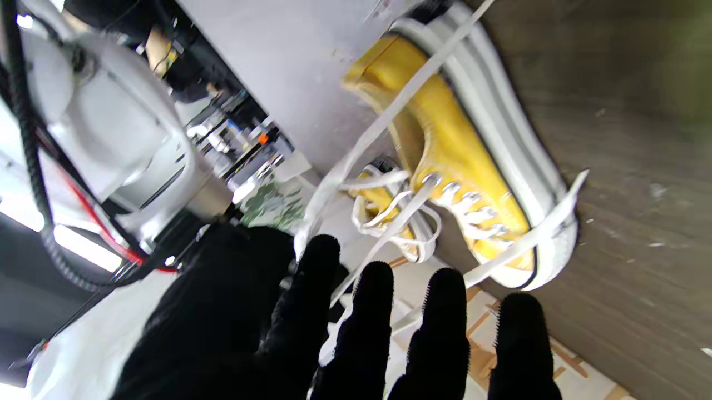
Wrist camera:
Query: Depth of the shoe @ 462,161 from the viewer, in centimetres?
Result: 18.4 centimetres.
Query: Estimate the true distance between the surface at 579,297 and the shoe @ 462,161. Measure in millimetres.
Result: 224 millimetres.
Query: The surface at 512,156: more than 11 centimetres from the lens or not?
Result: Yes.
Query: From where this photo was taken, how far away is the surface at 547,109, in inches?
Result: 6.9 inches.
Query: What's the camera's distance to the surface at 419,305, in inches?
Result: 20.6 inches.
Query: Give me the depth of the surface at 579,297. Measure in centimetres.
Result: 29.5 centimetres.
